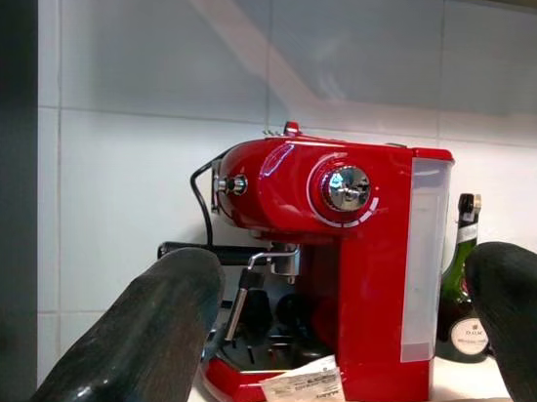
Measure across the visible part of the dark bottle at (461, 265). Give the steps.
Physical size ≈ 23.7 cm
Opposite edges: (461, 194), (461, 361)
Size in the image = 361 - 194 = 167 px
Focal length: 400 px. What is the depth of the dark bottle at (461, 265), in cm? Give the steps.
Distance = focal length * physical size / size in the image = 400 * 23.7 / 167 = 56.8 cm
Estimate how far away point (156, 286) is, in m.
0.074
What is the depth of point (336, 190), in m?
0.385
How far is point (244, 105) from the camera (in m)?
0.589
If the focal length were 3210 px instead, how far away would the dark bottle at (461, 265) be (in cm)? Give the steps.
Distance = focal length * physical size / size in the image = 3210 * 23.7 / 167 = 455.6 cm
